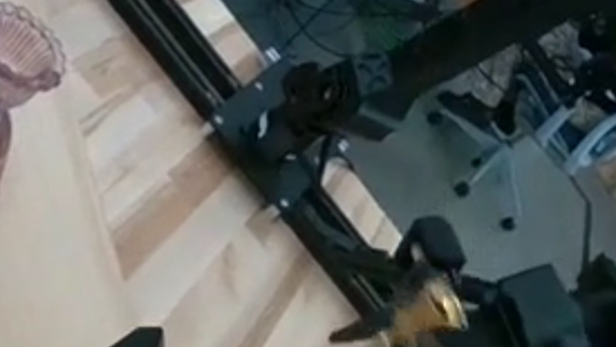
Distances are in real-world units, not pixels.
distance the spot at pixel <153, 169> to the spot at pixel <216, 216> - 7.9 cm
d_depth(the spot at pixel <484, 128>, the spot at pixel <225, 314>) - 302.5 cm
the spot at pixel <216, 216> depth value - 70.7 cm
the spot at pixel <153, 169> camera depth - 67.2 cm
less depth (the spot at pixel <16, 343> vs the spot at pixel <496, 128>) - the spot at pixel <16, 343>
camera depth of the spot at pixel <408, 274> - 50.5 cm
